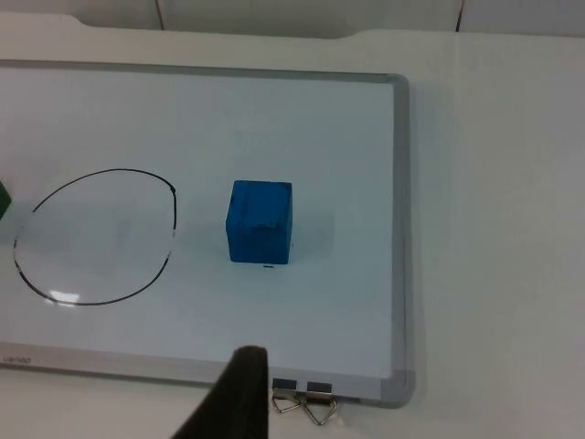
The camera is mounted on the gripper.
Looking through the camera, the blue cube at (260, 221) is about 44.2 cm away.
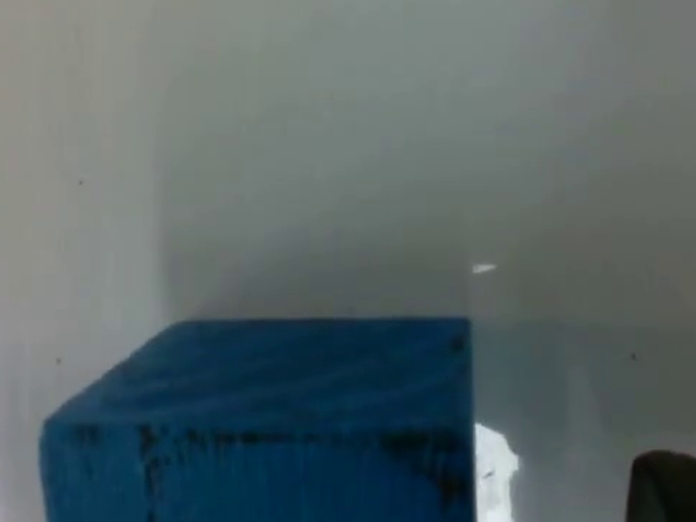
Looking through the camera, the blue cube at (264, 461) is about 10.1 cm away.
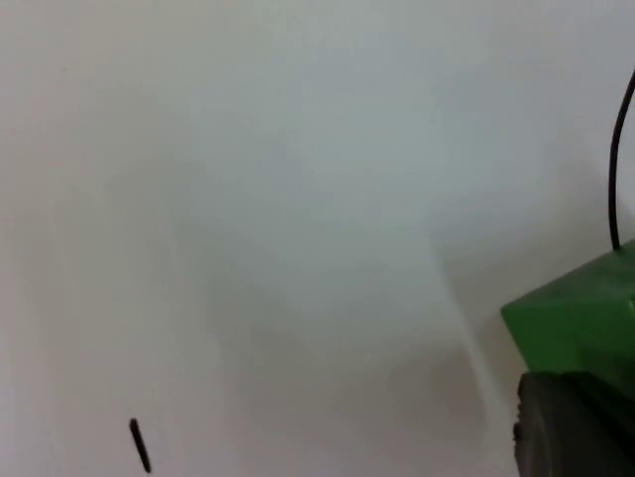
Looking through the camera, the spot at pixel (322, 459) is about 15.0 cm away.
